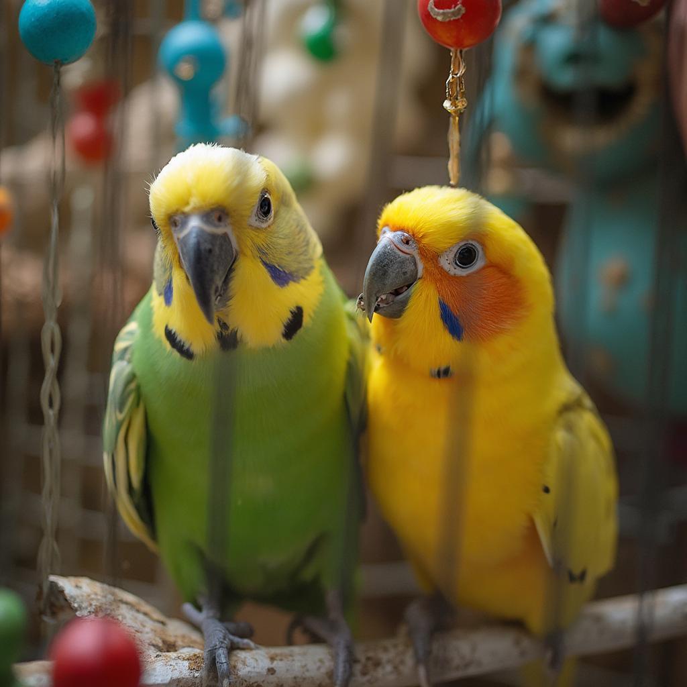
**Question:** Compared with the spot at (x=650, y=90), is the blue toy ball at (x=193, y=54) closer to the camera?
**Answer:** yes

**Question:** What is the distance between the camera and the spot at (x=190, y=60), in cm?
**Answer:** 32.8

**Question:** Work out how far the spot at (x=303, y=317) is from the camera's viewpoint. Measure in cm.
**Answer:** 27.9

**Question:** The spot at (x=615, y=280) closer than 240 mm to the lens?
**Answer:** no

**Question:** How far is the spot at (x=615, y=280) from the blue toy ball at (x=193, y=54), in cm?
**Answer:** 16.9

